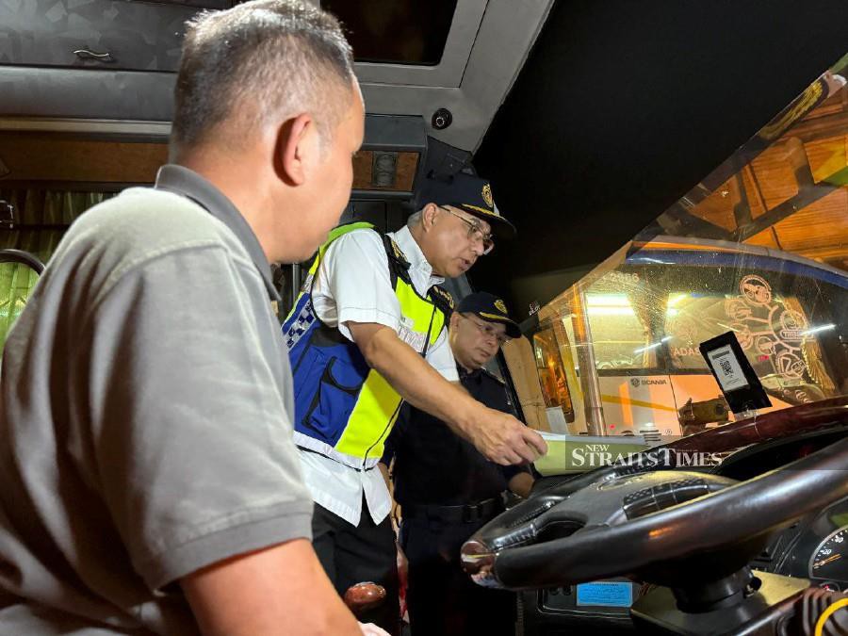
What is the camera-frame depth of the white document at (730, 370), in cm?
97.8
